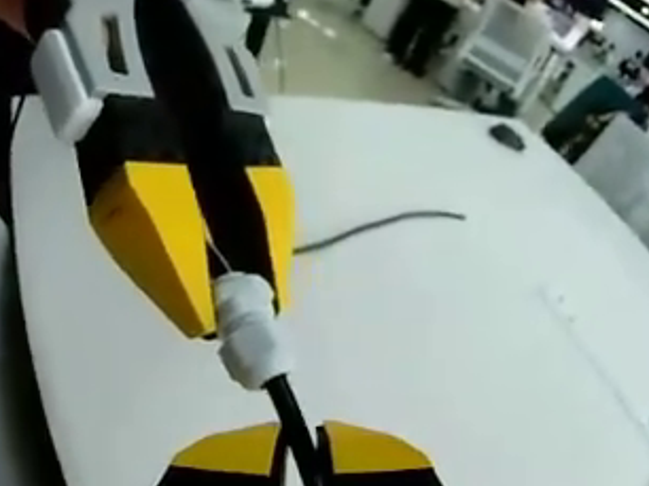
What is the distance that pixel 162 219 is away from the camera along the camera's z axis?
0.11 m

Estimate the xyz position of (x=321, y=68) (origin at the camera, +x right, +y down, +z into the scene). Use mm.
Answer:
(-9, -1160, 2847)

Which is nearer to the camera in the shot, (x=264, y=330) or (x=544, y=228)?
(x=264, y=330)

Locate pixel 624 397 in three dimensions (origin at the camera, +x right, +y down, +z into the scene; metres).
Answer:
(0.406, 0.215, 0.481)

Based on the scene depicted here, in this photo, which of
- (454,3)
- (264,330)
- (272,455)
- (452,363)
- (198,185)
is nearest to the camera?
(272,455)

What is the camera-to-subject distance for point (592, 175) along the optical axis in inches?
40.92

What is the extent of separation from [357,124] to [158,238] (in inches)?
24.98

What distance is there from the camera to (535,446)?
0.38 m

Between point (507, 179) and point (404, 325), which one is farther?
point (507, 179)

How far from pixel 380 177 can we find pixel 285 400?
0.52m

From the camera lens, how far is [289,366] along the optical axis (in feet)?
0.39

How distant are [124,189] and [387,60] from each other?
381.2 cm

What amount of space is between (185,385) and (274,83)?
2.37 metres

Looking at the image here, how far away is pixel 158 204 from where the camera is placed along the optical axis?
107mm

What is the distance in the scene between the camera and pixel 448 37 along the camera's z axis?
3262mm

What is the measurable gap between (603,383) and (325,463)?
0.55 m

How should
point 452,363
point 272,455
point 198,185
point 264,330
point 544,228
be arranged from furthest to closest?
point 544,228, point 452,363, point 198,185, point 264,330, point 272,455

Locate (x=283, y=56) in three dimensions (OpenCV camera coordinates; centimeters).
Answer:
(-26.3, -124.1, 279.8)

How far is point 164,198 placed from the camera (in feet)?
0.36

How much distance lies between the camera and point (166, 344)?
1.037 feet

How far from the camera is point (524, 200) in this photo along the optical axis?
0.76 m

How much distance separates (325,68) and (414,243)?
2629 mm

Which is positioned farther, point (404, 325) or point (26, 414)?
point (404, 325)
